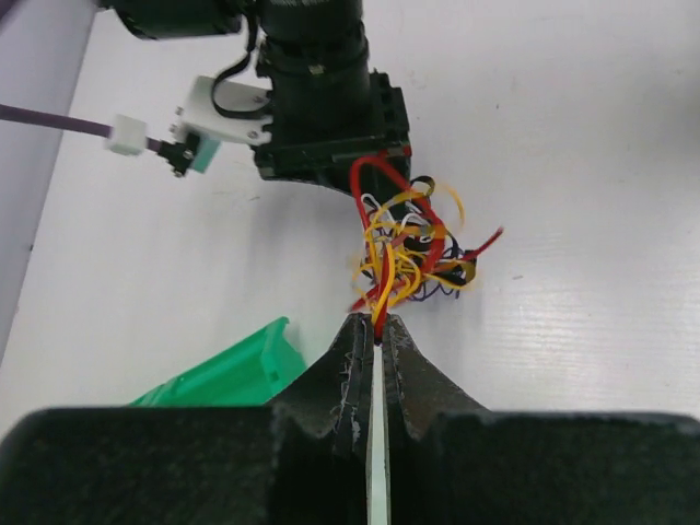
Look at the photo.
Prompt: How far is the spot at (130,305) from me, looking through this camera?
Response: Its depth is about 0.488 meters.

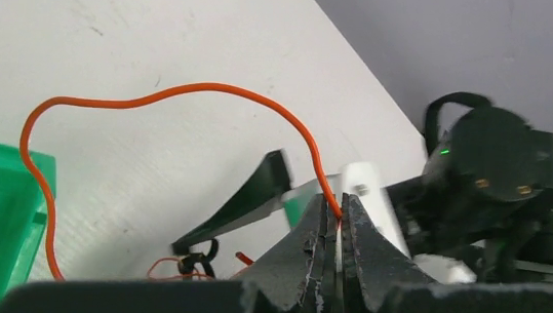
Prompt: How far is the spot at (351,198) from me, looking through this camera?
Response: Its depth is about 0.135 meters.

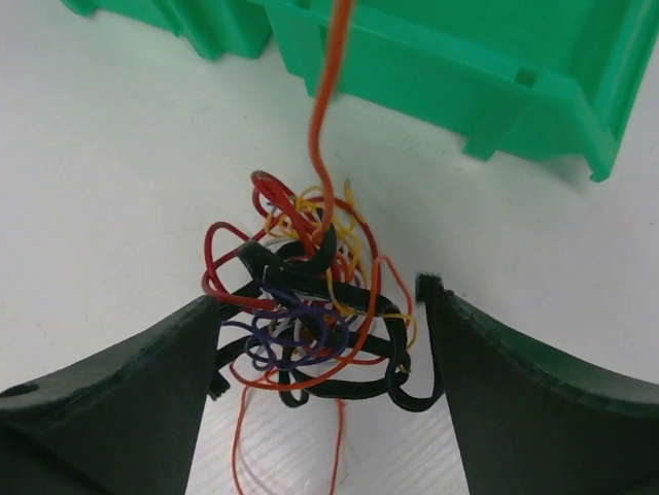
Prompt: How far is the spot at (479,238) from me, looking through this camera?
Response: Its depth is about 0.229 meters.

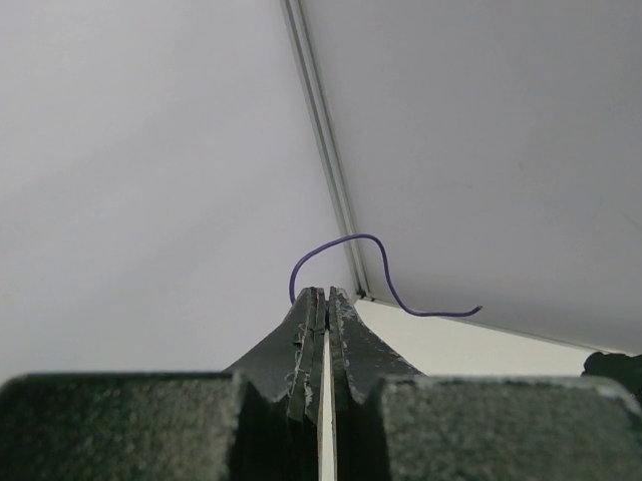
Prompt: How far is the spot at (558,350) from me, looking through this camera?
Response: Its depth is about 0.781 meters.

